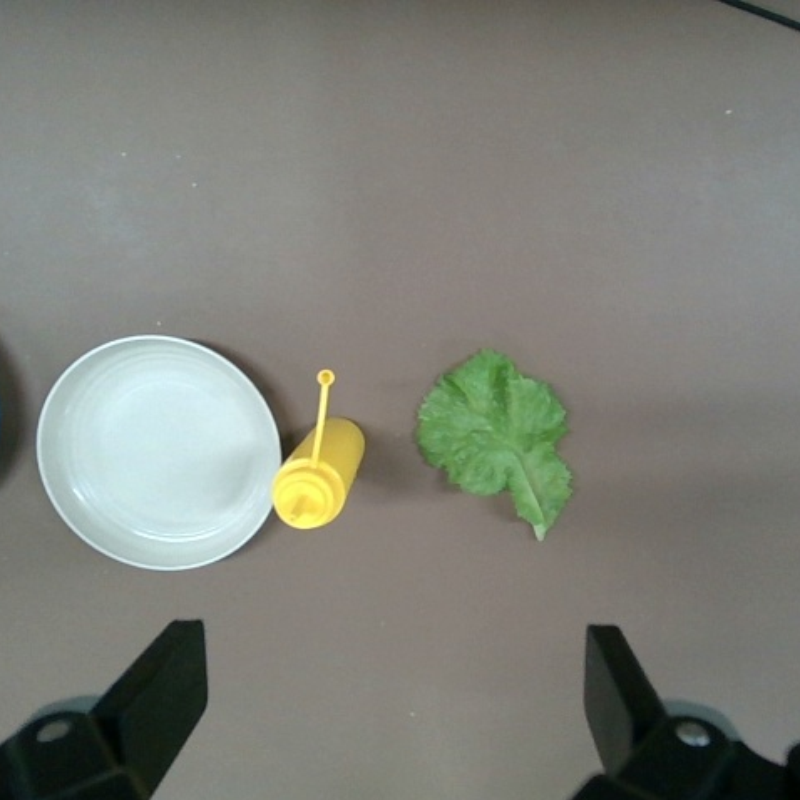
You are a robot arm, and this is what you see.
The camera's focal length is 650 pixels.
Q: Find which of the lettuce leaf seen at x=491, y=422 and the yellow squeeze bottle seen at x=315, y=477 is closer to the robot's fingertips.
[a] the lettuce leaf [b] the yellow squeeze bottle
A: [b]
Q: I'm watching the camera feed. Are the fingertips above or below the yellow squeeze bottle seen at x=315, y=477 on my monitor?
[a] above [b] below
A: [b]
